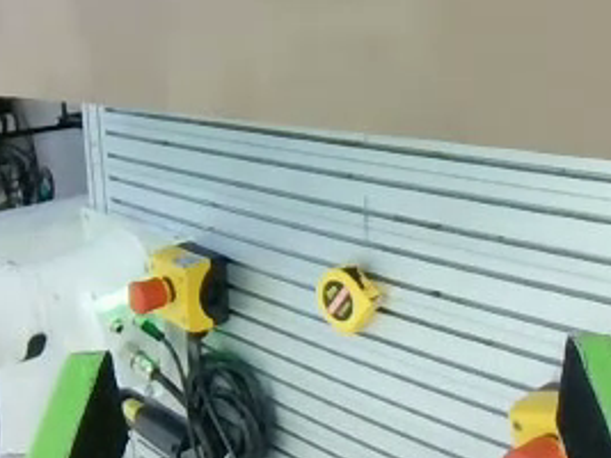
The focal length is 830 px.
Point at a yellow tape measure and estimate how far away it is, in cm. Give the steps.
Pixel: (351, 296)
Edge pixels: (323, 275), (367, 319)
Apparent size = sqrt((367 - 323)^2 + (319 - 275)^2) = 62 px
Real size: about 5.8 cm
Distance = focal length * real size / apparent size = 830 * 5.8 / 62 = 77.6 cm
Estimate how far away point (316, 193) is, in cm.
78.6
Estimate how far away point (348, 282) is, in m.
0.74
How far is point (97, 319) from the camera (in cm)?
94.1
